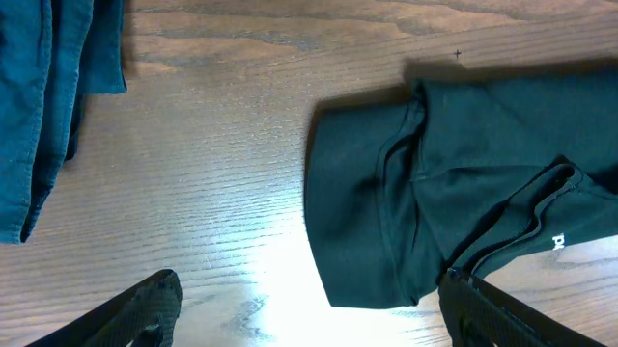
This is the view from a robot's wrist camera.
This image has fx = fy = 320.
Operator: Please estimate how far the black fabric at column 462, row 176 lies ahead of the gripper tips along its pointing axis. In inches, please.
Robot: 6
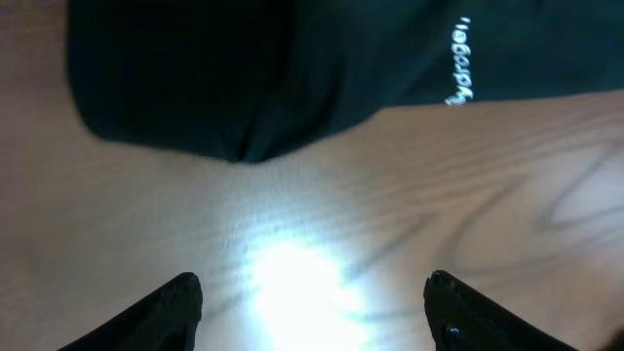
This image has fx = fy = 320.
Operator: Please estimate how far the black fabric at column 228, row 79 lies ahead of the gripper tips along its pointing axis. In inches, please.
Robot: 4
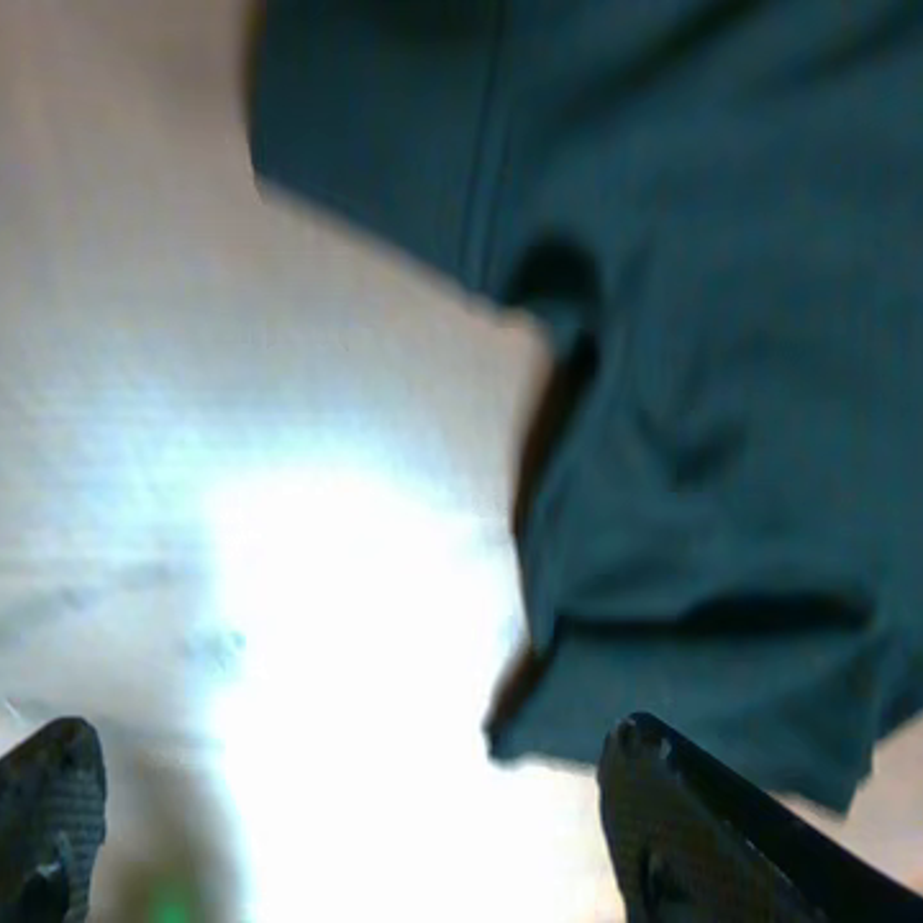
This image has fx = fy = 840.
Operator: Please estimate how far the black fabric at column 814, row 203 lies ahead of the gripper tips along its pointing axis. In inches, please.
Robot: 7
